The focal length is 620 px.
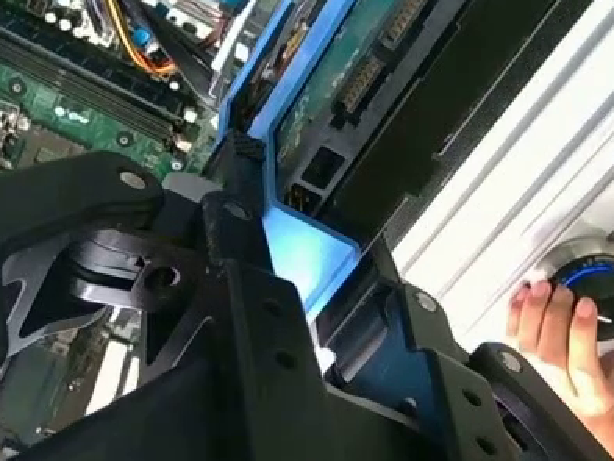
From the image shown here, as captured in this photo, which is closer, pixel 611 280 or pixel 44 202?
pixel 44 202

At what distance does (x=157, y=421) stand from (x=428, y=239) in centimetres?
42.7

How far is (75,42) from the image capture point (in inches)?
14.12

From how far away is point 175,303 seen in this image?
0.11 m

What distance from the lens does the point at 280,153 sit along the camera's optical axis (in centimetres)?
14.3

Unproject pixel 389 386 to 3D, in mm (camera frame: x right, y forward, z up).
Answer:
(14, 109, -27)

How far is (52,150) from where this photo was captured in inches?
16.04

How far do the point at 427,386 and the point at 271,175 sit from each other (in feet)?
0.19

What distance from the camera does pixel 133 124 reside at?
39.2 centimetres

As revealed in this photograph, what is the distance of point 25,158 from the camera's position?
1.342ft

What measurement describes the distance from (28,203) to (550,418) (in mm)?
91

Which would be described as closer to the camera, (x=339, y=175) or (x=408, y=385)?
(x=408, y=385)

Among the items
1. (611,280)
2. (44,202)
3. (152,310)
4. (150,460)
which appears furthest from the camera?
(611,280)

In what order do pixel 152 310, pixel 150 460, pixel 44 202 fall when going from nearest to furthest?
pixel 150 460
pixel 44 202
pixel 152 310

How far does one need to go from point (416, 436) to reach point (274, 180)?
64mm

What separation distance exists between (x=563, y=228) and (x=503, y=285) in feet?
0.20

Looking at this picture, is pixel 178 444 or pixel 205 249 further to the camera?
pixel 205 249

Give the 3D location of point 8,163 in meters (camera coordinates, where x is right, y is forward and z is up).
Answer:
(-0.205, 0.410, 0.046)

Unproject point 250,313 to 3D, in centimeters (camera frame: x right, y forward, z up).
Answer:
(-0.8, 8.6, -1.1)

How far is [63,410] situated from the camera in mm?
416

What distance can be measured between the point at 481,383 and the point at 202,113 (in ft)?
1.08

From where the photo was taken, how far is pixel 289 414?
0.07 metres

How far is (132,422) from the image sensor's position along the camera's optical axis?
6.8cm
